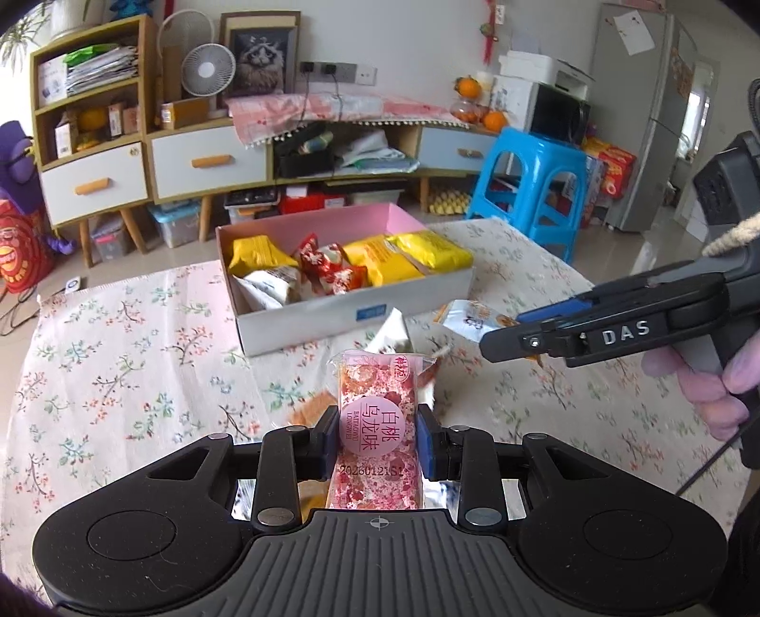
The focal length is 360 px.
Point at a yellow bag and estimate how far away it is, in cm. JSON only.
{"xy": [431, 249], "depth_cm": 35.3}
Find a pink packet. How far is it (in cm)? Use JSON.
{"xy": [375, 474], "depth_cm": 12.8}
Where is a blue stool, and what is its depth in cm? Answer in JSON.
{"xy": [542, 157], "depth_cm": 98.8}
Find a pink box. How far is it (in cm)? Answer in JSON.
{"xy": [294, 324], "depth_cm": 30.6}
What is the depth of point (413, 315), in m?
0.371
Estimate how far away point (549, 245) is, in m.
1.182
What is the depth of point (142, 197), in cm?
85.8
